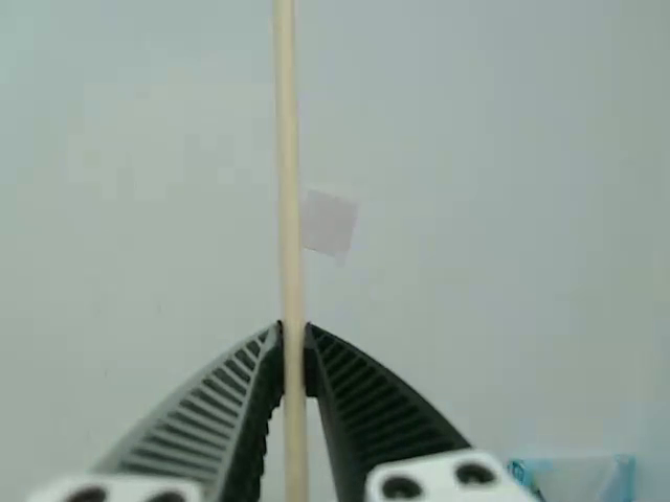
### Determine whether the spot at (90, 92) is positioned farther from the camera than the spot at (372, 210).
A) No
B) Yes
A

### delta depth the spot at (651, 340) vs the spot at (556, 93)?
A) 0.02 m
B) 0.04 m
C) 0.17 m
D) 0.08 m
D

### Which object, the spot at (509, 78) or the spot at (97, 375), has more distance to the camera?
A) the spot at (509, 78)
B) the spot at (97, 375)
A

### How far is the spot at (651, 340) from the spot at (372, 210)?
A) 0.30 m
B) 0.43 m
B

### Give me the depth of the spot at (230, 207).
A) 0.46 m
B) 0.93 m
A

